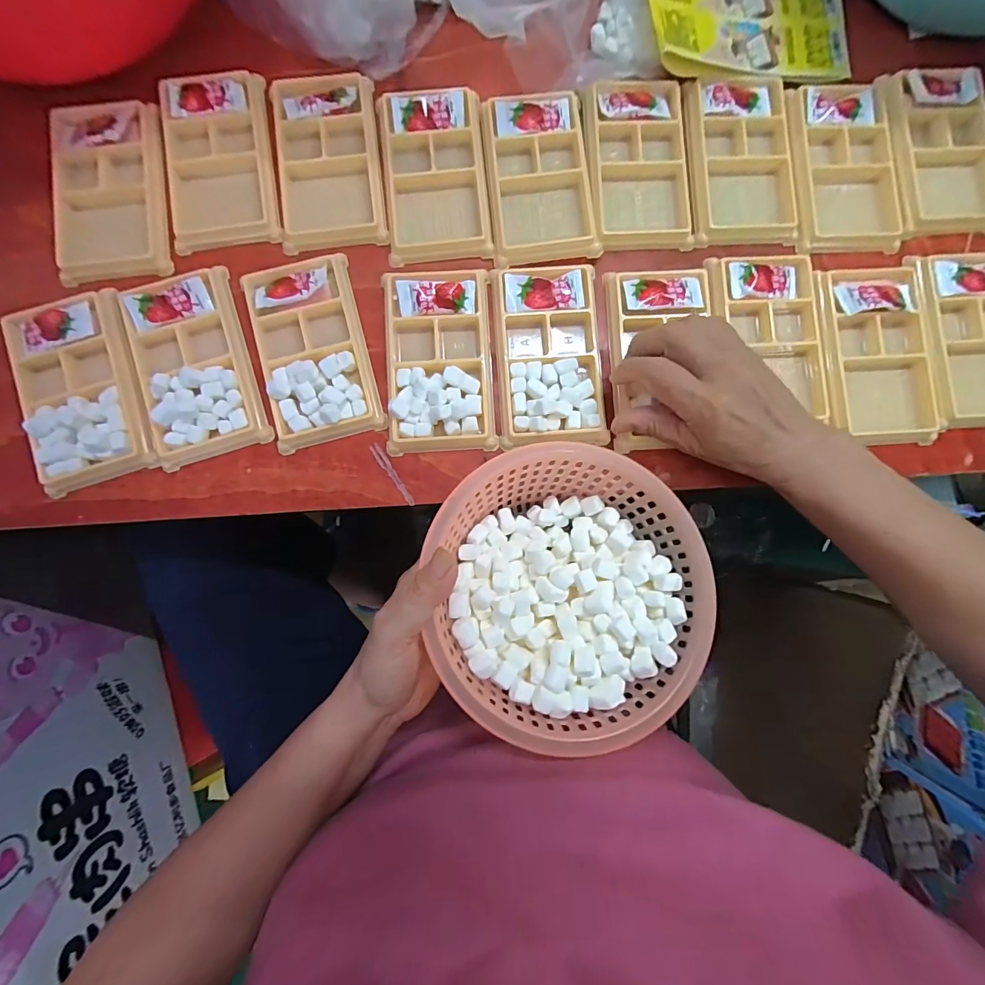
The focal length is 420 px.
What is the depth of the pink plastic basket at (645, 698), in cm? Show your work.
Edge pixels: (566, 442), (568, 758)
Actual size ~ 20.0 cm
Apparent size = sqrt((568 - 566)**2 + (758 - 442)**2) = 316 px
Distance = focal length * actual size / apparent size = 420 * 20.0 / 316 = 26.6 cm
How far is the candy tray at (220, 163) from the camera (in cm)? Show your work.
Edge pixels: (209, 74), (227, 247)
Actual size ~ 13.4 cm
Apparent size = sqrt((227 - 209)**2 + (247 - 74)**2) = 174 px
Distance = focal length * actual size / apparent size = 420 * 13.4 / 174 = 32.3 cm
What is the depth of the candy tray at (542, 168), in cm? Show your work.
Edge pixels: (532, 95), (549, 261)
Actual size ~ 13.0 cm
Apparent size = sqrt((549 - 532)**2 + (261 - 95)**2) = 167 px
Distance = focal length * actual size / apparent size = 420 * 13.0 / 167 = 32.7 cm
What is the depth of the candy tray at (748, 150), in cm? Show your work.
Edge pixels: (733, 77), (749, 245)
Actual size ~ 13.4 cm
Apparent size = sqrt((749 - 733)**2 + (245 - 77)**2) = 169 px
Distance = focal length * actual size / apparent size = 420 * 13.4 / 169 = 33.3 cm
